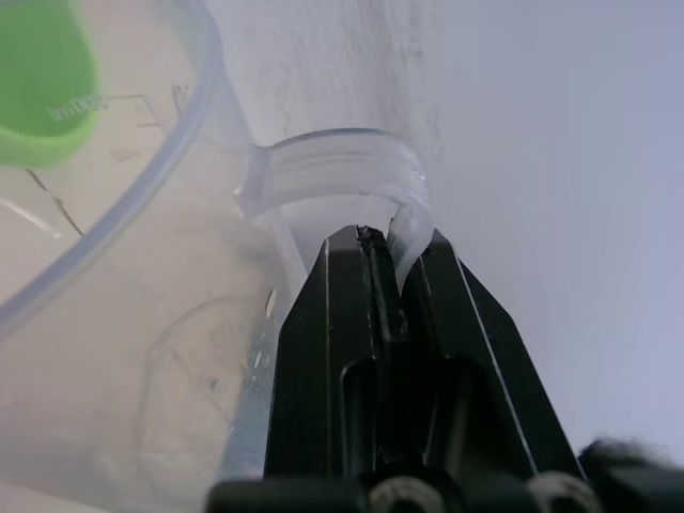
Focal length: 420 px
Query: How far away does point (435, 299) sit from the point where this was shot? Answer in a sentence.
Result: Point (435, 299) lies at roughly 6.3 centimeters from the camera.
Query: Report the depth value at point (347, 233). Answer in a sentence.
Result: Point (347, 233) has a depth from the camera of 7.4 centimeters.
Query: Quick check: how far is point (481, 300) from point (364, 250)? Answer in a sentence.
Result: The estimated distance from point (364, 250) to point (481, 300) is 2.1 centimeters.
Query: Compute the depth of point (292, 326) in camera coordinates. Answer in a sentence.
Result: The range from the camera to point (292, 326) is 6.2 centimeters.
Query: Point (395, 218) is how far from the camera? Answer in a sentence.
Result: Along the camera's viewing axis, point (395, 218) is 7.3 centimeters out.
Query: In this picture, how far from the camera is point (481, 300)? Answer in a sentence.
Result: The camera sees point (481, 300) at a depth of 6.4 centimeters.
Query: So how far away from us is point (373, 284) in this picture? Answer in a sentence.
Result: The distance from the camera to point (373, 284) is 6.7 centimeters.
